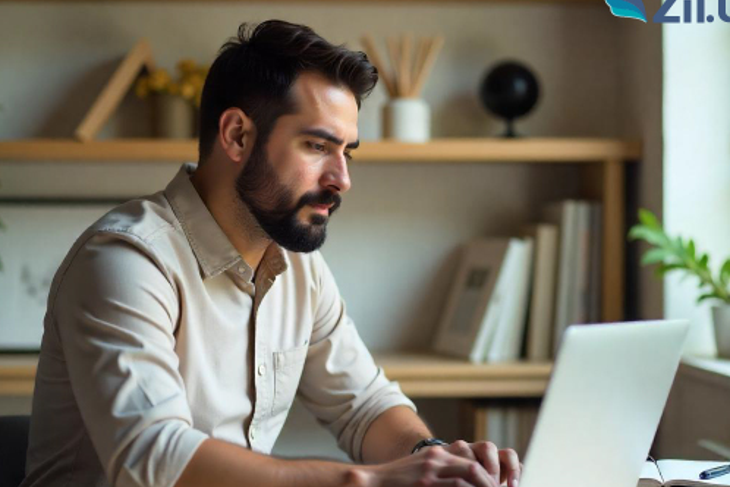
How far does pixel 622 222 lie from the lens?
2757mm

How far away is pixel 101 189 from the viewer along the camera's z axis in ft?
9.55

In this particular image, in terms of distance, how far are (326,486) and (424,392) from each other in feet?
4.14

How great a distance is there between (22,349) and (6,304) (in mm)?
131

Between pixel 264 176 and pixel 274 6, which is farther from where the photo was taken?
pixel 274 6

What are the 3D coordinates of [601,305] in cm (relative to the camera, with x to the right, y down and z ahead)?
(62, 16, 278)

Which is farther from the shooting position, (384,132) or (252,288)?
(384,132)

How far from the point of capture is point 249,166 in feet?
5.74

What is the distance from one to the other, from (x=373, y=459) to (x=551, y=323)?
3.53ft

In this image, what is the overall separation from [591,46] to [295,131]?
151 cm

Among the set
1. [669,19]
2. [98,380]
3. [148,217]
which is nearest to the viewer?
[98,380]

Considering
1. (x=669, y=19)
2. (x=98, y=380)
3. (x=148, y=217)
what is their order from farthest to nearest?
(x=669, y=19), (x=148, y=217), (x=98, y=380)

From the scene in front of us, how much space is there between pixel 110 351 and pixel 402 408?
65cm

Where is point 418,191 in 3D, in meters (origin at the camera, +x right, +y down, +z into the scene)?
(0.15, -0.15, 2.97)

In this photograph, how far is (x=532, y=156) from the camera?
2700mm

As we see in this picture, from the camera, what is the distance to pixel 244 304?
173 centimetres

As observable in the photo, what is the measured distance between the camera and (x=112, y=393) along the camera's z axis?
1361 mm

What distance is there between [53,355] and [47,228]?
131cm

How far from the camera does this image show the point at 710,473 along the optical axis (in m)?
1.59

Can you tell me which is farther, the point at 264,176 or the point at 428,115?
the point at 428,115

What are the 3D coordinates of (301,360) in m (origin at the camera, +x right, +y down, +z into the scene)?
(-0.11, 0.20, 1.84)

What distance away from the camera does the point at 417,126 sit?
8.99 ft

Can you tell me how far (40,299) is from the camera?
2850mm
